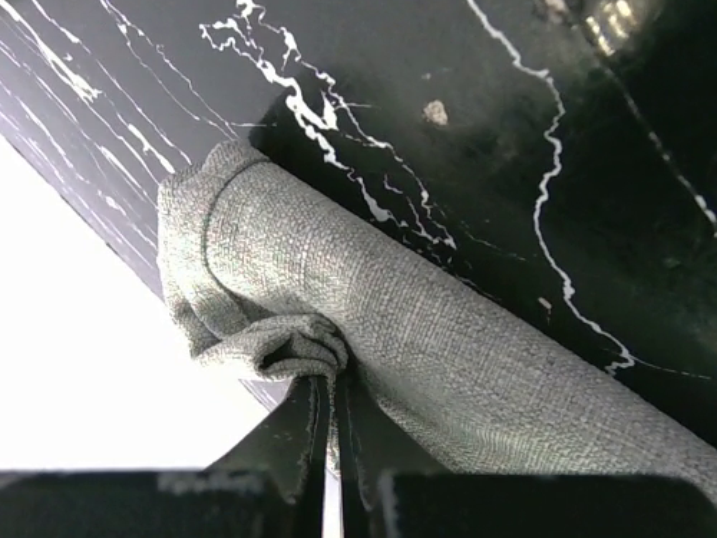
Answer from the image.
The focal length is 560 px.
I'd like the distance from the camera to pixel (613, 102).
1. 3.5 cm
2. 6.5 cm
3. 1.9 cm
2
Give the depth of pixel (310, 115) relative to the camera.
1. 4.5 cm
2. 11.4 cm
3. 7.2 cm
2
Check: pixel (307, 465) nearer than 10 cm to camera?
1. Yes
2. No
1
